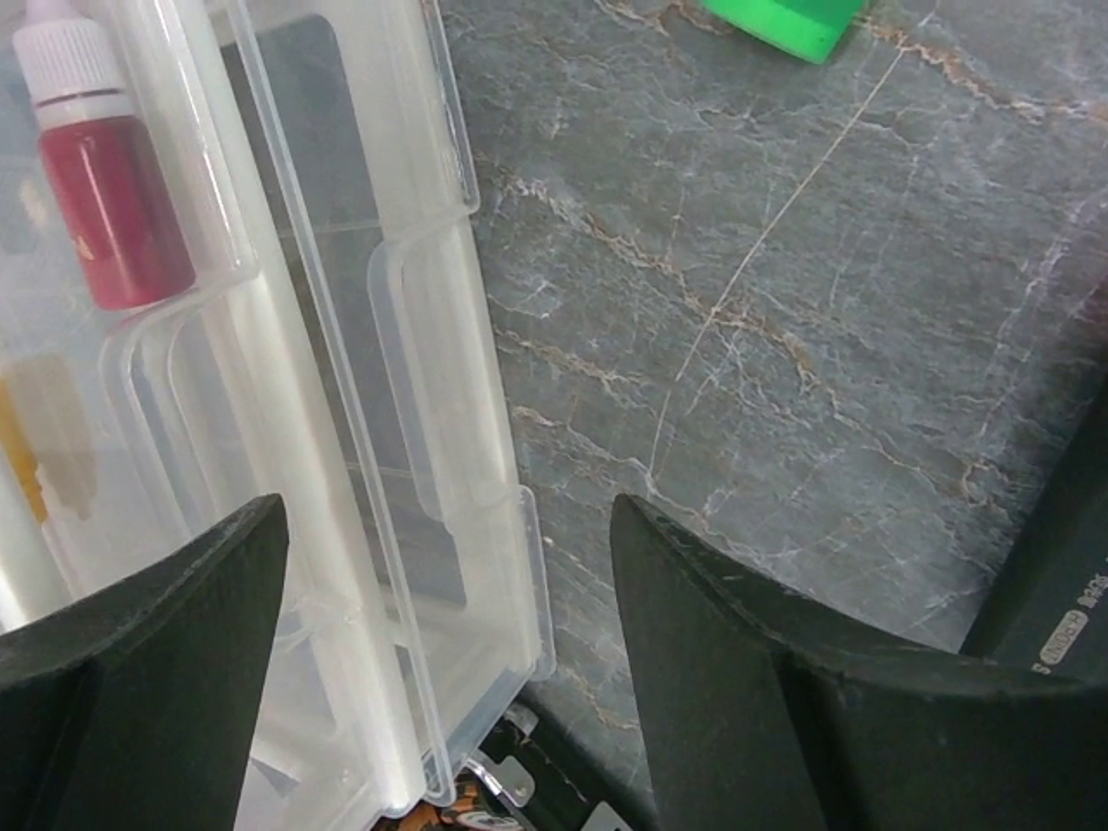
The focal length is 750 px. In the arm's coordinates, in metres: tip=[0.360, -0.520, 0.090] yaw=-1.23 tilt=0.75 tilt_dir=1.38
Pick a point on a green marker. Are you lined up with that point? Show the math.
Green marker: at (805, 42)
Spot straight below the gripper: (620, 378)
Error right in the image ≈ 0.034 m
Error up in the image ≈ 0.083 m
Image right, in the arm's axes = (cos(yaw), sin(yaw)) = (cos(-1.23), sin(-1.23)) = (0.334, -0.942)
Image up, in the arm's axes = (-sin(yaw), cos(yaw)) = (0.942, 0.334)
Move = error right × image right + error up × image up = 0.034 × (0.334, -0.942) + 0.083 × (0.942, 0.334) = (0.090, -0.004) m
New position = tip + move = (0.360, -0.520) + (0.090, -0.004) = (0.450, -0.524) m
Distance to move = √(0.090² + (-0.004)²) = 0.090 m
Lined up (within 0.02 m)? 0.090 ≥ 0.02, so no
